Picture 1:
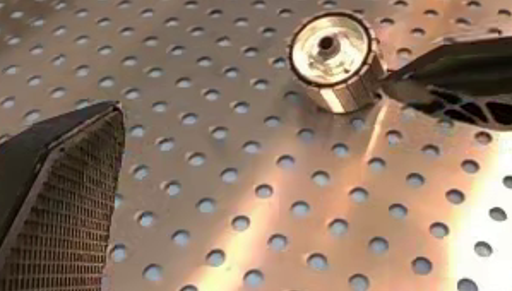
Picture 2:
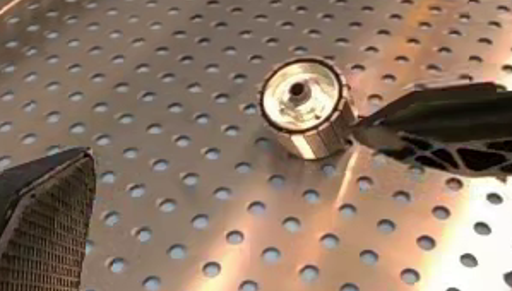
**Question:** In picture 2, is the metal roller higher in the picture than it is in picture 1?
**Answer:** no

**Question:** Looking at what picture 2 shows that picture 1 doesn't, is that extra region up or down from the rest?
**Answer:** up

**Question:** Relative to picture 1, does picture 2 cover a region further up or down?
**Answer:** up

